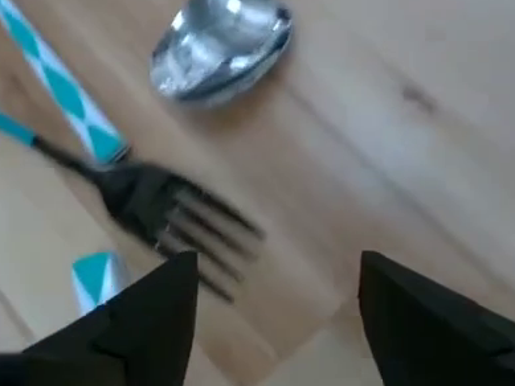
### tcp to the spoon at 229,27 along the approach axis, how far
about 4.3 centimeters

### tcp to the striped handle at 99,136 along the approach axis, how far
about 4.4 centimeters

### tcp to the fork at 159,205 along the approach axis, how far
about 3.3 centimeters

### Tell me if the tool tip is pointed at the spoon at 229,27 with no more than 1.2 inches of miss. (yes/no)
no

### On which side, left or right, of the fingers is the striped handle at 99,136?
left

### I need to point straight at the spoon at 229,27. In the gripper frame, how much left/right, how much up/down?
left 1.4 centimeters; up 5.8 centimeters

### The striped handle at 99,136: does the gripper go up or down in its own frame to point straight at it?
up

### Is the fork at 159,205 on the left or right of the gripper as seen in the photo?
left

